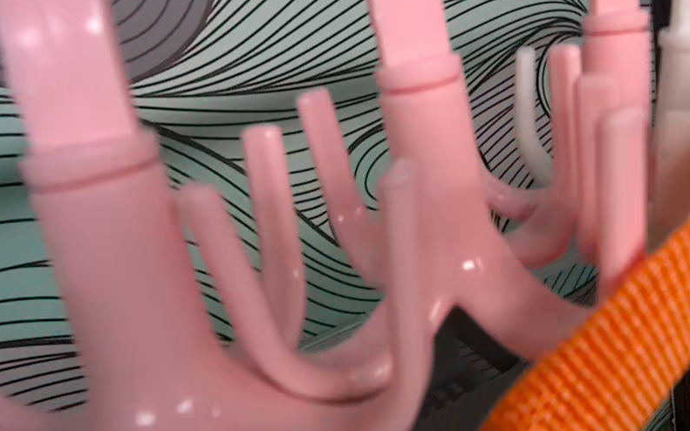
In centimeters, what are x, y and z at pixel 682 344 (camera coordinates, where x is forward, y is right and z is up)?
(7.2, 4.5, -1.7)

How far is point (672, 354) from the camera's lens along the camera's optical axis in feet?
0.23

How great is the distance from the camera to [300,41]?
46.7 cm

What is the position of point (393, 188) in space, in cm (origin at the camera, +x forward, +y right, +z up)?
(7.8, 0.7, 0.3)

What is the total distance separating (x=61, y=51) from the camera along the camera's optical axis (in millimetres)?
74

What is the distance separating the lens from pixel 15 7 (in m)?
0.07

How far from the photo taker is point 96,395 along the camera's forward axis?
0.08m

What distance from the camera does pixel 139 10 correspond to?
433 mm

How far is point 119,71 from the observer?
7.6 centimetres

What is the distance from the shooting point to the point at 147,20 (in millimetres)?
436

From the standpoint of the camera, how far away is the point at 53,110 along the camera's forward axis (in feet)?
0.24
